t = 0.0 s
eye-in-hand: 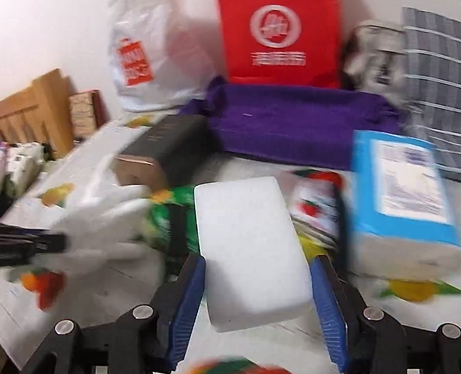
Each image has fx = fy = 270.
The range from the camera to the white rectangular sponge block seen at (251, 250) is 12 cm.
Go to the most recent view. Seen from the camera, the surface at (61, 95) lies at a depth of 86 cm.
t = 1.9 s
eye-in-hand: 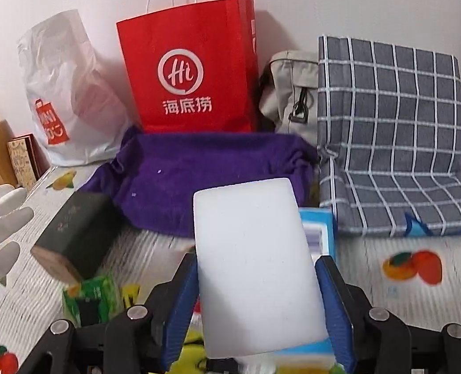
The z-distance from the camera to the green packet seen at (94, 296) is 26 cm.
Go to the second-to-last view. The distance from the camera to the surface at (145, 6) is 42 cm.
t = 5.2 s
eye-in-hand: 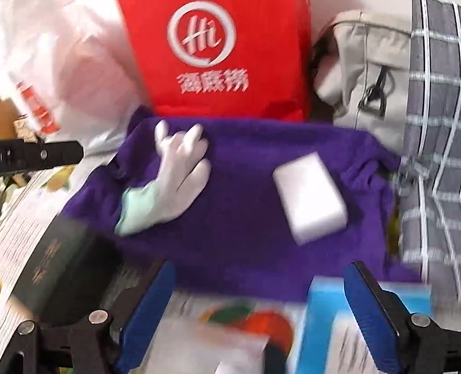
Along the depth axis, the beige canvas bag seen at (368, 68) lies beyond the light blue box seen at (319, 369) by 14 cm.
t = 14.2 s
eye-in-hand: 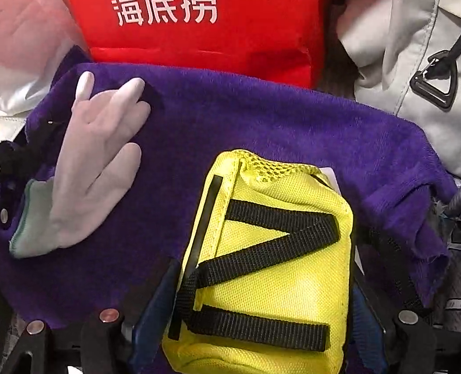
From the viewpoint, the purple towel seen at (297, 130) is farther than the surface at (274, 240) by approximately 8 cm.
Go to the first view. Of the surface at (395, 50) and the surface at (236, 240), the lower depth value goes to the surface at (236, 240).
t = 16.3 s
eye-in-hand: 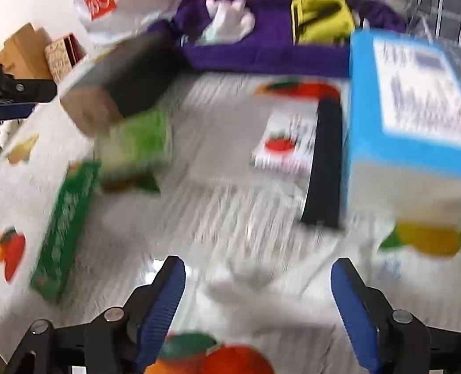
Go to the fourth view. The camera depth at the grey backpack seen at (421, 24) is 12 cm.
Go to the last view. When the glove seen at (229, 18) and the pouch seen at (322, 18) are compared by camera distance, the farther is the glove.
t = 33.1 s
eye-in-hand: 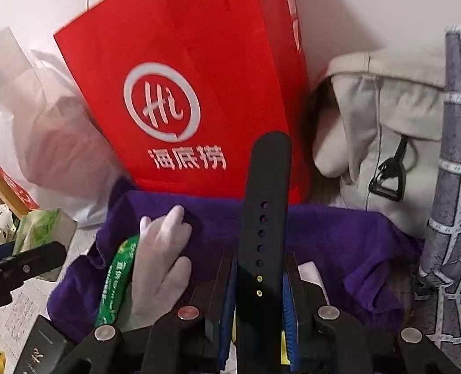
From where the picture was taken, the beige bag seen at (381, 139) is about 20 cm away.
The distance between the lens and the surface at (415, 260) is 20 cm.
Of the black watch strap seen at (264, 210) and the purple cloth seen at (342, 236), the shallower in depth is the black watch strap.
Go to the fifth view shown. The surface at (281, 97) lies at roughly 24 cm from the camera.
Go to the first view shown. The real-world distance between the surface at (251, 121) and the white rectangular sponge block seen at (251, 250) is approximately 37 cm.
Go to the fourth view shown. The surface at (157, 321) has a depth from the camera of 8 cm.
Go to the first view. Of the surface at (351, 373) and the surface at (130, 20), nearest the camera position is the surface at (351, 373).
